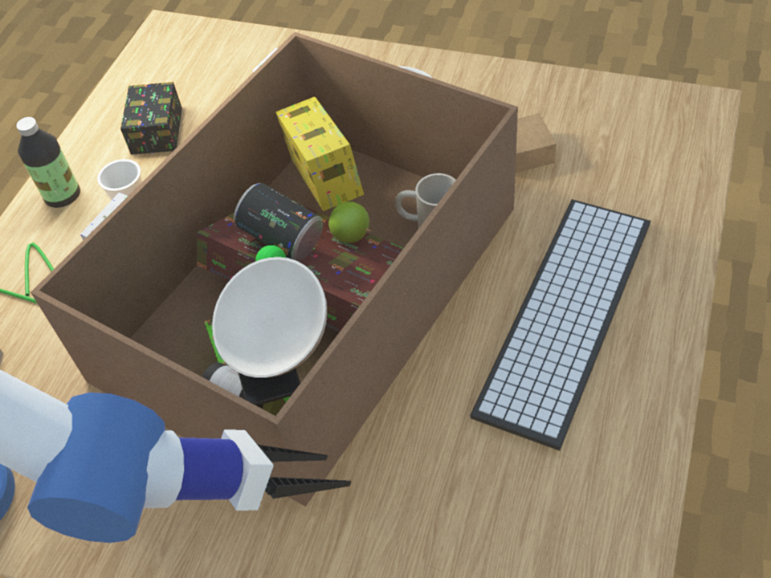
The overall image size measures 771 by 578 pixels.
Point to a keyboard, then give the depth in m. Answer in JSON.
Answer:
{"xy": [561, 325], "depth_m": 1.371}

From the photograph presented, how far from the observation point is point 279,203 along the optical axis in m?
1.33

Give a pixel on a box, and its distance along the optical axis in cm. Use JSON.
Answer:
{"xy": [320, 153], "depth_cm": 135.0}

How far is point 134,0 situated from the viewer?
318.6 cm

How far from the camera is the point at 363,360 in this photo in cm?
122.5

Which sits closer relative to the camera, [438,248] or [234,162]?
[438,248]

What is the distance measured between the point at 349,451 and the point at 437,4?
2.10m

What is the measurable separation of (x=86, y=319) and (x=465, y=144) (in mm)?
637

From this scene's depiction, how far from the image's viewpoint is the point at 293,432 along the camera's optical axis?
1.12m

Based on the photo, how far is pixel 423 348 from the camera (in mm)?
1387

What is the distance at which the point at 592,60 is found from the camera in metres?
2.81

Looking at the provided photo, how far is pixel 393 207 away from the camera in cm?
155.9

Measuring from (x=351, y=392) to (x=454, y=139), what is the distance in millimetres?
472

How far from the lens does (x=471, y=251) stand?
1.44 m

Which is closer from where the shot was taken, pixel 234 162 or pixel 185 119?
pixel 234 162

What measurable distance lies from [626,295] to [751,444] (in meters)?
0.79

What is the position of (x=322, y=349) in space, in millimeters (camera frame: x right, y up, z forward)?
(-93, -90, 1396)

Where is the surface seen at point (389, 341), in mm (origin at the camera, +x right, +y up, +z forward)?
(5, -71, 1280)

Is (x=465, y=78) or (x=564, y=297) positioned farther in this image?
(x=465, y=78)
